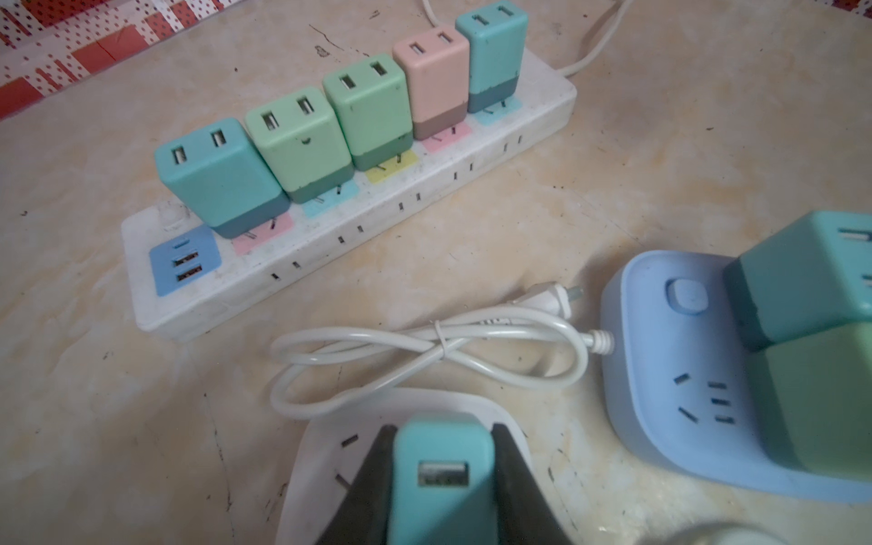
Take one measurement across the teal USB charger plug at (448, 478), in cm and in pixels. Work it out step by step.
Physical size ≈ 2.5 cm
Edges: (393, 478), (494, 478)
Size in the image = 494 − 393 = 101 px
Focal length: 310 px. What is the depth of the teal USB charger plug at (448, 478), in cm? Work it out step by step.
Depth = focal length × physical size ÷ size in the image = 310 × 2.5 ÷ 101 = 7.7 cm
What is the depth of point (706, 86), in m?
0.258
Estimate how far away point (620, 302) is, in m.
0.152
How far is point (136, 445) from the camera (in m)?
0.158
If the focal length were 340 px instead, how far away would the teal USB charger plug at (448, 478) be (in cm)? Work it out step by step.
Depth = focal length × physical size ÷ size in the image = 340 × 2.5 ÷ 101 = 8.4 cm
